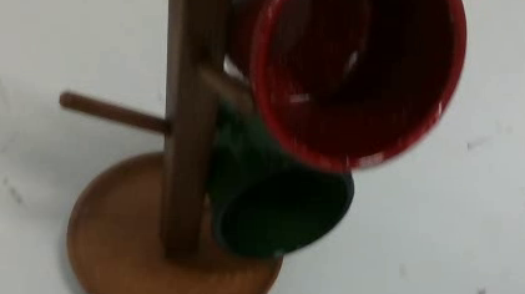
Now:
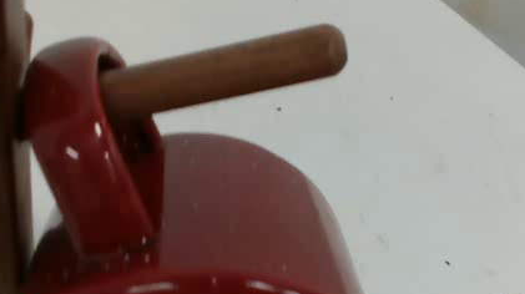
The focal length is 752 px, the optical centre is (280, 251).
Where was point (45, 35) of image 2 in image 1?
[68, 0]
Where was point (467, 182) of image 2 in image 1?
hidden
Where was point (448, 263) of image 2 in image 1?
hidden
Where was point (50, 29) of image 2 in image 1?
out of view
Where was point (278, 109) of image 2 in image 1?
hidden
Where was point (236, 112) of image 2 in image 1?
hidden
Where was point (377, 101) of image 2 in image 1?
out of view
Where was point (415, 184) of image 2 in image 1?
hidden
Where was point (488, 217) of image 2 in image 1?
hidden
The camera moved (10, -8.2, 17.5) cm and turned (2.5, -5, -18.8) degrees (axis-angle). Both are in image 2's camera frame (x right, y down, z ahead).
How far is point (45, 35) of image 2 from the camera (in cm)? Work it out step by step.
Same point in image 1: (68, 0)
Lens distortion: small
With the camera's turn undone = (68, 0) rotated by (-2.5, 5, 18.8) degrees = (222, -3)
Shift in x = 222 - 45 = 177 px
Pixels from centre = 222 - 280 = -58 px
Depth = (focal length * move right - pixels from centre * move ahead) / shift = (752 * 10 - (-58) * 17.5) / 177 = (7520 - (-1015)) / 177 = 8535 / 177 = 48.2 cm
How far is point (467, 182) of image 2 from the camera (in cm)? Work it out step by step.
Same point in image 1: hidden, so can't triangulate
Estimated depth: about 50.8 cm
